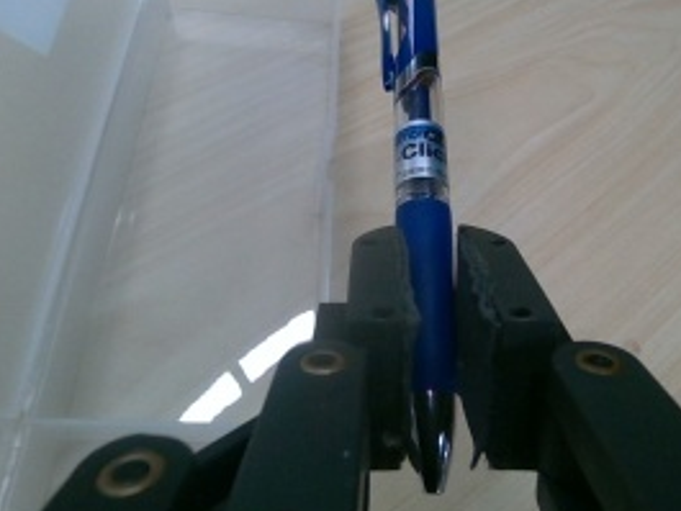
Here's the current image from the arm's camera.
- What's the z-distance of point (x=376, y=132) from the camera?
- 210 millimetres
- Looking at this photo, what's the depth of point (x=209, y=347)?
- 169 millimetres
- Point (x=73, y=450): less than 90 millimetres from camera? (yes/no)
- no
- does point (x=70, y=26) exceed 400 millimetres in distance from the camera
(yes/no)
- no
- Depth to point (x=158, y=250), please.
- 181 millimetres
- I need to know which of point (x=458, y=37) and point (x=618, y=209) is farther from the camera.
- point (x=458, y=37)
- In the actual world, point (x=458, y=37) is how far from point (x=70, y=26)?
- 150 millimetres
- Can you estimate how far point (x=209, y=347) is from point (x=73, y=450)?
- 43 millimetres
